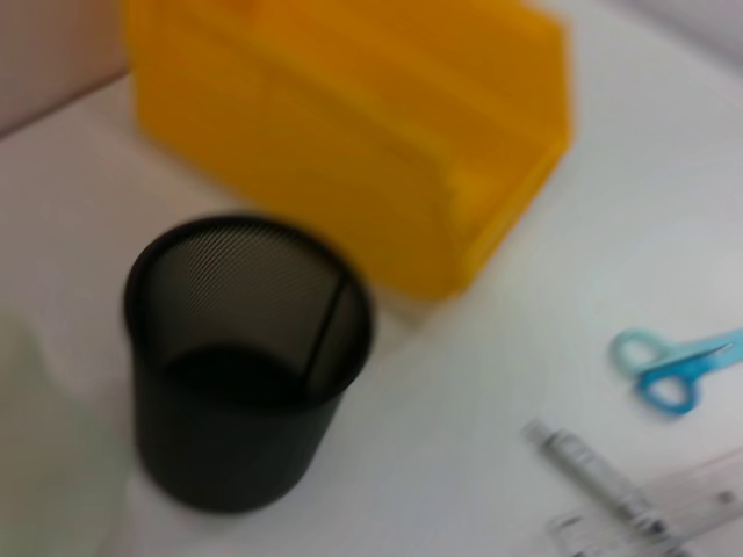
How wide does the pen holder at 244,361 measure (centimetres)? That'd be about 8.0 cm.
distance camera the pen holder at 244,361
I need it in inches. About 12.9 in from the camera.
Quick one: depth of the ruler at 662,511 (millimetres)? It's 347 mm away.
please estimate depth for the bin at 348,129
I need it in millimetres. Maybe 311 mm.
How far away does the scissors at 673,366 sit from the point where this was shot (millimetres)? I'd estimate 399 mm.
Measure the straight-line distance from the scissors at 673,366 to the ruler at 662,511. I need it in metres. I'd say 0.088 m.
